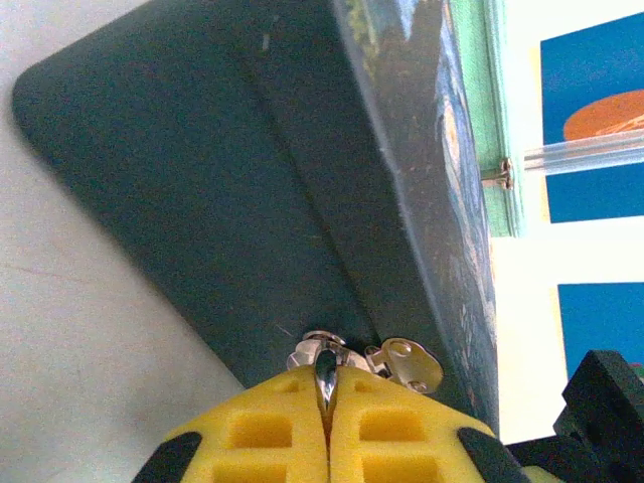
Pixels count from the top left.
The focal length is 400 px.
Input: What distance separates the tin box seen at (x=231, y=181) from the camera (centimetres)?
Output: about 7.5 cm
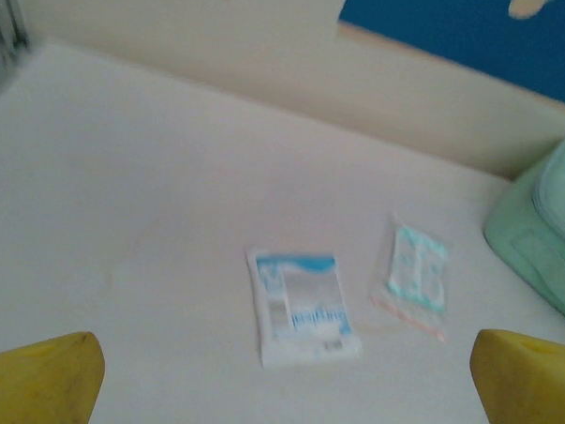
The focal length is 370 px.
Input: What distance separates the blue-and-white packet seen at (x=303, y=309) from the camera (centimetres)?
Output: about 35.1 cm
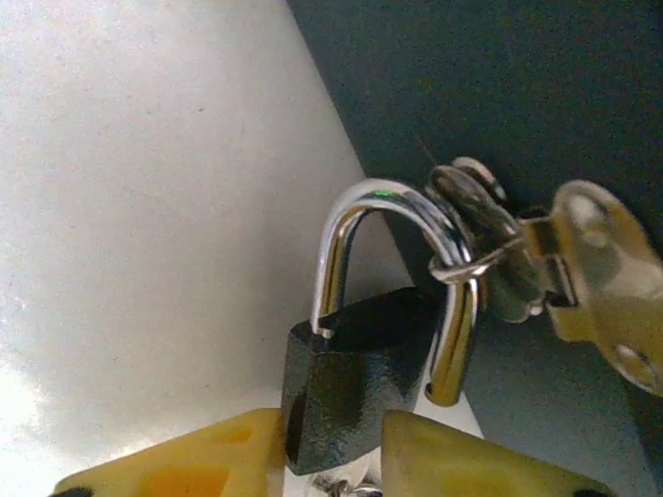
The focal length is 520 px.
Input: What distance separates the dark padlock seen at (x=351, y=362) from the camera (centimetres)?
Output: about 8.5 cm
